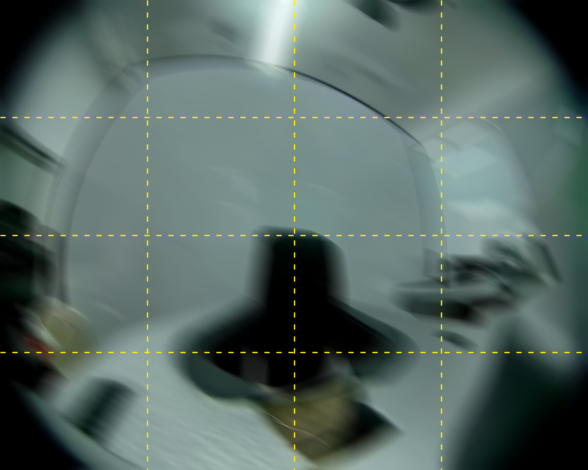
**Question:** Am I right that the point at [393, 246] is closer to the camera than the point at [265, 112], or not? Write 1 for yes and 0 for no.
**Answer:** 0

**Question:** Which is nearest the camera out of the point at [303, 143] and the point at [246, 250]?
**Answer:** The point at [246, 250]

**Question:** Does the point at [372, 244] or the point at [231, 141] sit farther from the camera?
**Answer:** The point at [372, 244]

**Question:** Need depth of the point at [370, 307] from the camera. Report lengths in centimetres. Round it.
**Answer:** 27cm

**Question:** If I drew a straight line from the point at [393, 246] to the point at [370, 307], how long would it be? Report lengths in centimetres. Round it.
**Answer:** 16cm

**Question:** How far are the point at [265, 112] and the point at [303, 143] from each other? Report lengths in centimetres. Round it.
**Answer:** 11cm

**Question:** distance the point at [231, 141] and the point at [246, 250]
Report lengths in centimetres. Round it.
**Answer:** 19cm

